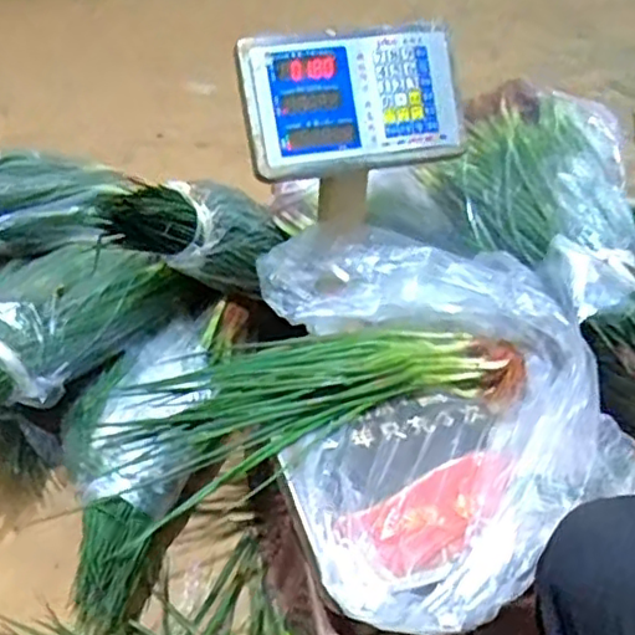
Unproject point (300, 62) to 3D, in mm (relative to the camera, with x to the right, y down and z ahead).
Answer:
(-19, -271, 799)

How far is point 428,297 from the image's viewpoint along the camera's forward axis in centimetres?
81.9

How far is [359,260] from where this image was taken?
0.862m

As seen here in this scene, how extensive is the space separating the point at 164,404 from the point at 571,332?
442 mm

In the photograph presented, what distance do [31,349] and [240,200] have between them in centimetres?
35.9

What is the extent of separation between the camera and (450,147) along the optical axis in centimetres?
84.3

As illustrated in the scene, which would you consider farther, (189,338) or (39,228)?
(39,228)

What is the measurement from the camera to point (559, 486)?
0.630m

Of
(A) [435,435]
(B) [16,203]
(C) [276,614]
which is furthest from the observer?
(B) [16,203]

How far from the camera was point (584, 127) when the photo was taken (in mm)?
1028

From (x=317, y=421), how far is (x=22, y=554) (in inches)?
17.71

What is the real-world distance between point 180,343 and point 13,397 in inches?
8.85

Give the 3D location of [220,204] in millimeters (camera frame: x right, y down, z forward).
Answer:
(-135, -157, 1034)

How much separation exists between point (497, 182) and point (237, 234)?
35.5 cm

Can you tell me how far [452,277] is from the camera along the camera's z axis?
32.05 inches

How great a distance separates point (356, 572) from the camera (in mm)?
639

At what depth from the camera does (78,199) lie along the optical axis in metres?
1.152

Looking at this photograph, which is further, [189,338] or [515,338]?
[189,338]

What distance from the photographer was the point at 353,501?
0.696m

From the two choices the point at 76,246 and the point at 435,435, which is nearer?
the point at 435,435

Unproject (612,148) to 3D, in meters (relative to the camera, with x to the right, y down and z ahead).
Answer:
(0.395, -0.227, 1.026)

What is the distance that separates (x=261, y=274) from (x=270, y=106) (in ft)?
0.668

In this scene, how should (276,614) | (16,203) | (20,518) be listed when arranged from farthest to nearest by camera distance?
(16,203) → (20,518) → (276,614)
